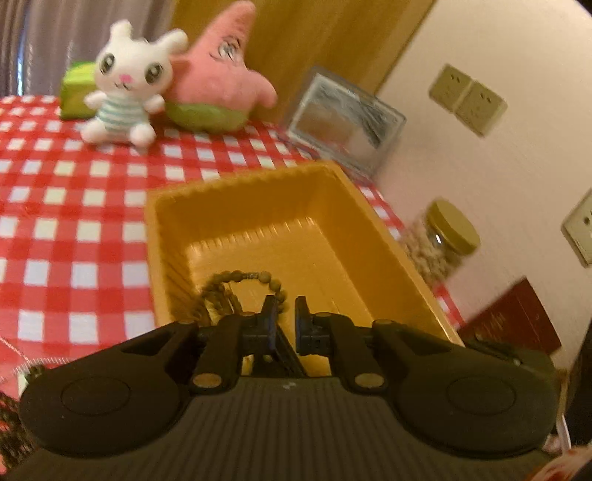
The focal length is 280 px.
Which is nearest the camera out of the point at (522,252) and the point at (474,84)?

the point at (522,252)

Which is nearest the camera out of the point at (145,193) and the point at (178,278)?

the point at (178,278)

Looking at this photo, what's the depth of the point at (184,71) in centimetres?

approx. 33.8 cm

